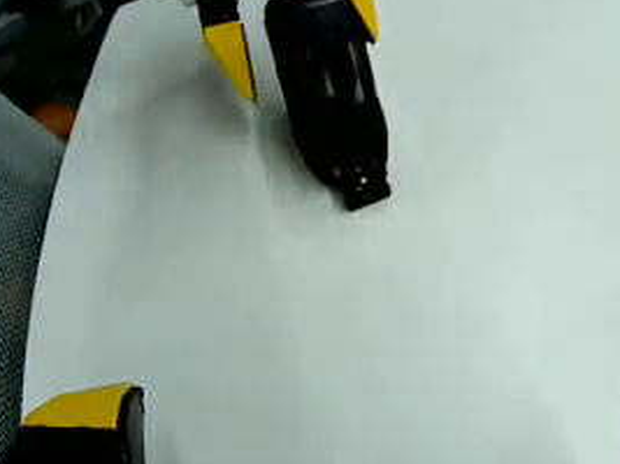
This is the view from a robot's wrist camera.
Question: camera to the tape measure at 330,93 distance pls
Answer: About 9.0 inches.

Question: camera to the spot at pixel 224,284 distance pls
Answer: About 9.2 inches.

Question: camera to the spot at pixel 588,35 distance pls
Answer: About 10.6 inches.

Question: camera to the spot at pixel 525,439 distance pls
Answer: About 6.0 inches.

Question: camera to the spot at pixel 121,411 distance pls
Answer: About 4.0 inches.

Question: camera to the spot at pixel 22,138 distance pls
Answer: About 13.3 inches.

